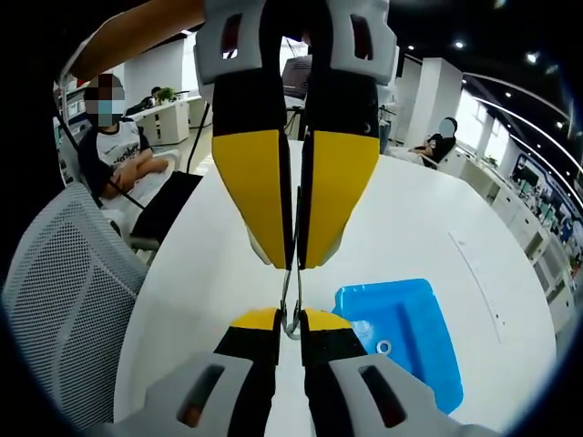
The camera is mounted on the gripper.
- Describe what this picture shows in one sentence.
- Black, grey and yellow gripper jaws reach over a white table holding a blue tray, in an office with people seated in the background.
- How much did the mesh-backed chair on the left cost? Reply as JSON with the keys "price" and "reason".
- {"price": null, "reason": "The chair's price can't be told from the photo."}
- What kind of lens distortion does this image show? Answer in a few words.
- Wide-angle fisheye distortion
- The blue container located at 419,310 is how far from the camera?
- 178 mm
